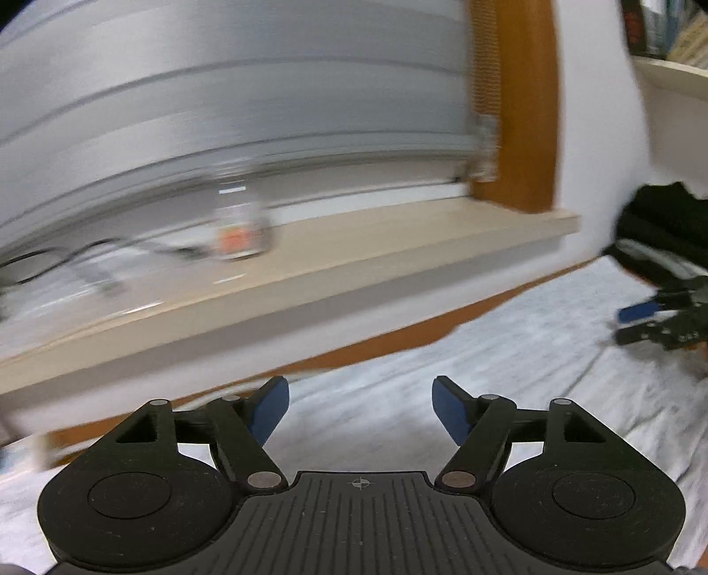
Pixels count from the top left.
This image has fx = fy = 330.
Find how much deeper point (533, 269) is than point (286, 312) in this image. Answer: roughly 15.1 cm
Looking at this photo, what's the depth of point (173, 97)? Answer: roughly 22.4 cm
Which one is more distant from the lens: point (151, 207) or point (129, 352)? Answer: point (151, 207)
How far away from the viewer does point (111, 178) sit? Answer: roughly 22.6 cm
